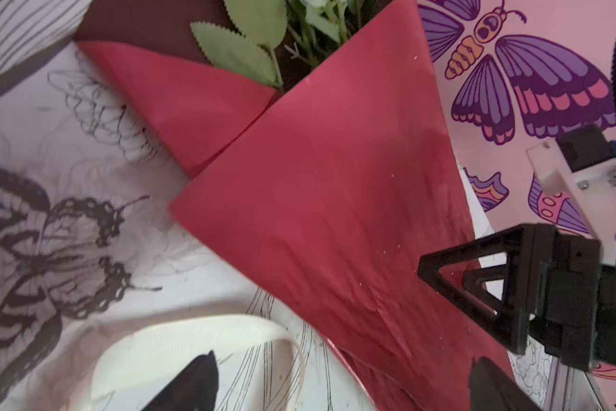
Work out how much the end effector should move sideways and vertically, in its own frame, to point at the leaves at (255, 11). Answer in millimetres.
57 mm left and 95 mm up

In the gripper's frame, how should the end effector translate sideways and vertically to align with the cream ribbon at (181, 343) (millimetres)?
81 mm left and 50 mm down

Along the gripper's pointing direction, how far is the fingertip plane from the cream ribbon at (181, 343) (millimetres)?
about 54 mm

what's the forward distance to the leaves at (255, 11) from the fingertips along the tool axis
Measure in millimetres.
about 191 mm

